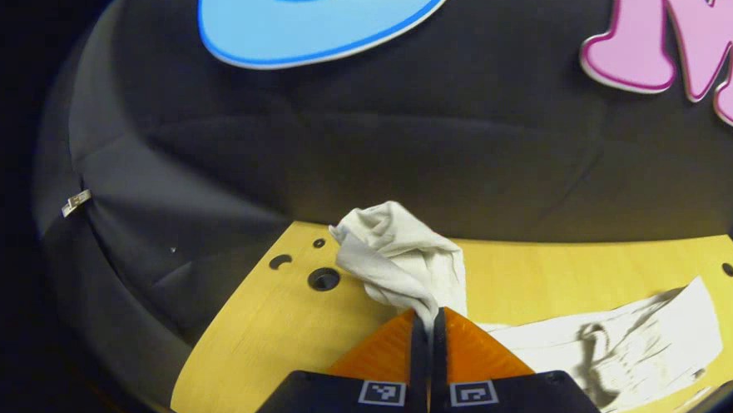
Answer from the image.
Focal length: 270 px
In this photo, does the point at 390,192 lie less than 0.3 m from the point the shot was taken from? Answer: No
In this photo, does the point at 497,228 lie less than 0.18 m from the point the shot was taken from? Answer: No
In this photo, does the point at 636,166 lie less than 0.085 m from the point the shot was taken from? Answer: No
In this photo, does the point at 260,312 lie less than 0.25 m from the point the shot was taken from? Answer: No
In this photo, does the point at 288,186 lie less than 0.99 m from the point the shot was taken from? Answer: Yes
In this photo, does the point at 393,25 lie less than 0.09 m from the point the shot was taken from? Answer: No
